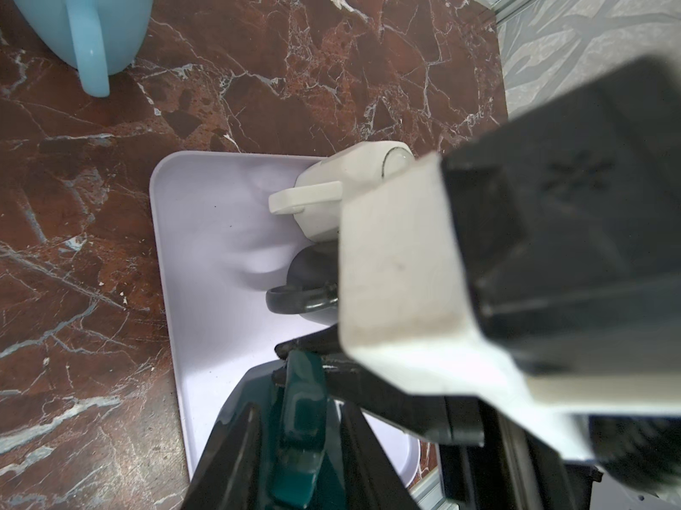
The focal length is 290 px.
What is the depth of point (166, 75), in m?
0.25
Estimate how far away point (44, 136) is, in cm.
20.7
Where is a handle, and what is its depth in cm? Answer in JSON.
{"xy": [287, 202], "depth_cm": 24.9}
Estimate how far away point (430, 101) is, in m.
0.45
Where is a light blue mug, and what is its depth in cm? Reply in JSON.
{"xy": [94, 32], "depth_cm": 14.8}
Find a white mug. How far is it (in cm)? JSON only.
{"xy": [355, 171], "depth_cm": 23.1}
